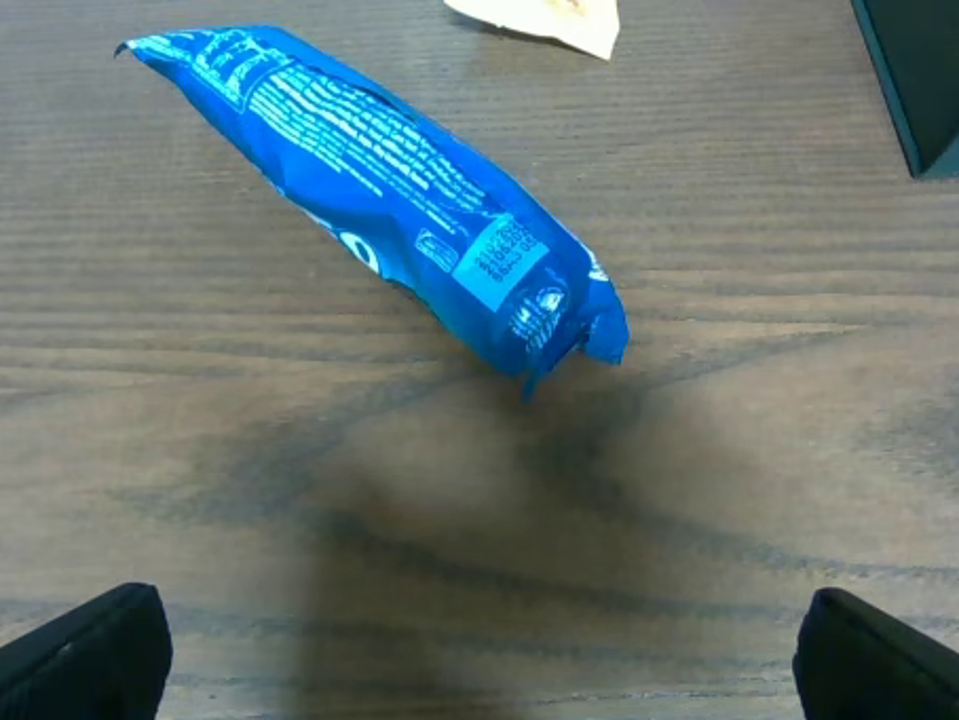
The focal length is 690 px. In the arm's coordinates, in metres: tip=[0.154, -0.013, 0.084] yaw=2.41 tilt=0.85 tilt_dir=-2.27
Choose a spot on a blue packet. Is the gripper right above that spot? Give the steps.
Blue packet: pixel (387, 180)
Where the gripper would land: (481, 644)
Offset right in the picture ≈ -0.027 m
Offset up in the picture ≈ 0.121 m
Picture right, in the arm's axes = (cos(yaw), sin(yaw)) = (cos(2.41), sin(2.41)) = (-0.744, 0.668)
Picture up, in the arm's axes = (-sin(yaw), cos(yaw)) = (-0.668, -0.744)
Move = offset right × picture right + offset up × picture up = -0.027 × (-0.744, 0.668) + 0.121 × (-0.668, -0.744) = (-0.061, -0.108) m
Goal = tip + move = (0.154, -0.013) + (-0.061, -0.108) = (0.093, -0.121) m
Length of the move = √((-0.061)² + (-0.108)²) = 0.124 m
Lined up (within 0.02 m)? 0.124 ≥ 0.02, so no
